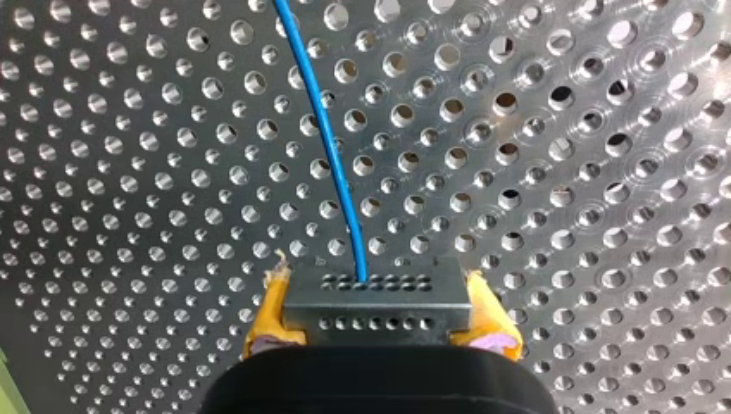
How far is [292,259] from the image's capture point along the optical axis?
257 mm

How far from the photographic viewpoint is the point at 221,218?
0.255 m

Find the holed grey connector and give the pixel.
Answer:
[380,299]

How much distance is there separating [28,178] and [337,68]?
0.179 metres

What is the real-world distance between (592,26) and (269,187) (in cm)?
14.6

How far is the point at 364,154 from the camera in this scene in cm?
22.2

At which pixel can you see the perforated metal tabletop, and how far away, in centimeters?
(585, 173), 20.6 centimeters

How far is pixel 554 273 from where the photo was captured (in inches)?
9.00

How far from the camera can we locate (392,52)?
200 millimetres

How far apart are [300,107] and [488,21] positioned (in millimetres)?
82

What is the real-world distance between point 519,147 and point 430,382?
0.497 ft

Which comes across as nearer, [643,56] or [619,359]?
[643,56]

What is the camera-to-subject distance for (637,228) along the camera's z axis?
0.211m

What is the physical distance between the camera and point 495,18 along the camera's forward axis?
0.612 ft

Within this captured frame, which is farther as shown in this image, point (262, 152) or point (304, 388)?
point (262, 152)

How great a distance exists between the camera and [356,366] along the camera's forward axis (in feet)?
0.250

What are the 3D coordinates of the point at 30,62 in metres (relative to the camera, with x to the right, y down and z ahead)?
(-0.154, -0.072, 0.237)

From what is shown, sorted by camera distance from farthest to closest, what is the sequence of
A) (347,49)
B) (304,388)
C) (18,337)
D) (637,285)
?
(18,337)
(637,285)
(347,49)
(304,388)

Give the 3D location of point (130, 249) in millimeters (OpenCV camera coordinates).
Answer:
(-126, 15, 276)
